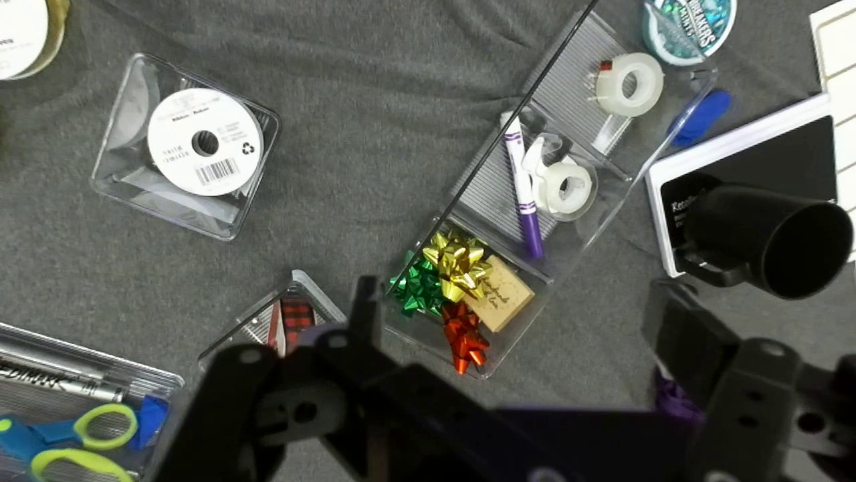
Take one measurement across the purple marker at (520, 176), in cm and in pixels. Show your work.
Actual span ≈ 12.3 cm
Edge pixels: (510, 124), (536, 257)
Apparent span = √((536 - 510)² + (257 - 124)²) = 136 px
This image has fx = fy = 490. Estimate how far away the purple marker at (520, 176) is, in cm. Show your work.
Depth = focal length × actual span / apparent span = 490 × 12.3 / 136 = 44.3 cm
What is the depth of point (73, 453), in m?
0.406
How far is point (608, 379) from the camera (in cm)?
52.9
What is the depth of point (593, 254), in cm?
48.4
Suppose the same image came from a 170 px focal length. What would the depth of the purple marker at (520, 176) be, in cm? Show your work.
Depth = focal length × actual span / apparent span = 170 × 12.3 / 136 = 15.4 cm
